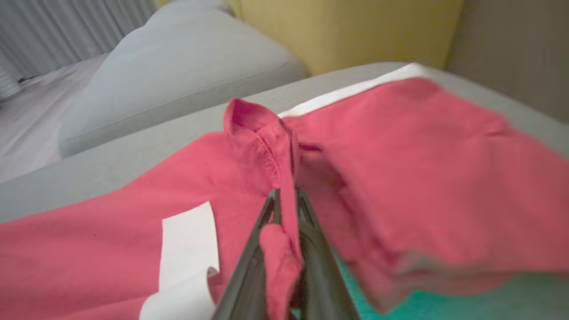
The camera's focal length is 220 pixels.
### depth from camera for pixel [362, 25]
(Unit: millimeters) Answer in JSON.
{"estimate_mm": 386}

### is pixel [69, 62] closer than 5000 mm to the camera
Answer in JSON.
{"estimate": true}

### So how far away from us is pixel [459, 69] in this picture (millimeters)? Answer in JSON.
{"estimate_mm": 475}

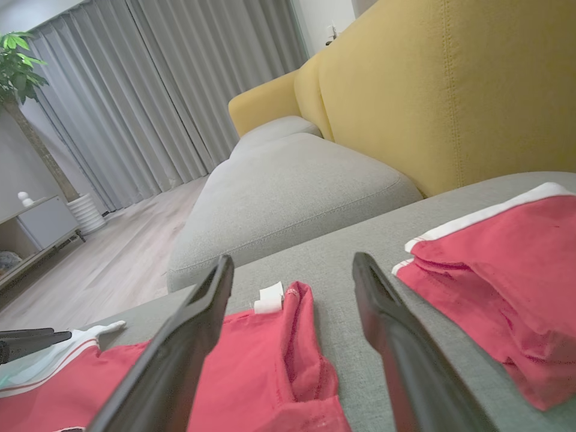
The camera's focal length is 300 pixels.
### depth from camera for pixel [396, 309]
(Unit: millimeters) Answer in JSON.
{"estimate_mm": 79}

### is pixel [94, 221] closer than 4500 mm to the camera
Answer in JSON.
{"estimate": true}

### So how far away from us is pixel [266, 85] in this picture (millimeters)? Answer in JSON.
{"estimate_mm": 2692}

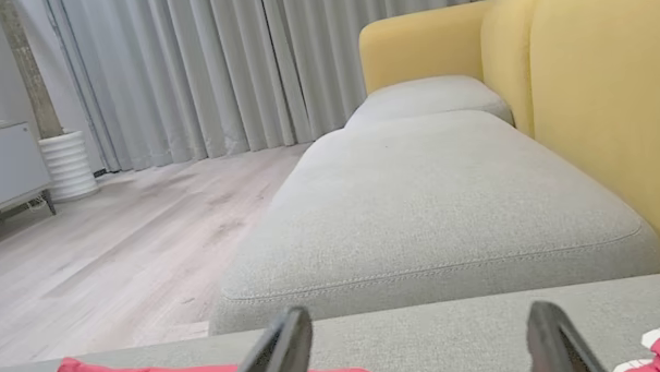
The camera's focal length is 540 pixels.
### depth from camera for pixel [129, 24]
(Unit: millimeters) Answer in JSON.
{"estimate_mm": 3830}

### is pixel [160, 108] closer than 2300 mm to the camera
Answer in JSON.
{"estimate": false}

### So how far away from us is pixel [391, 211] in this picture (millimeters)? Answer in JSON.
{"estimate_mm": 709}

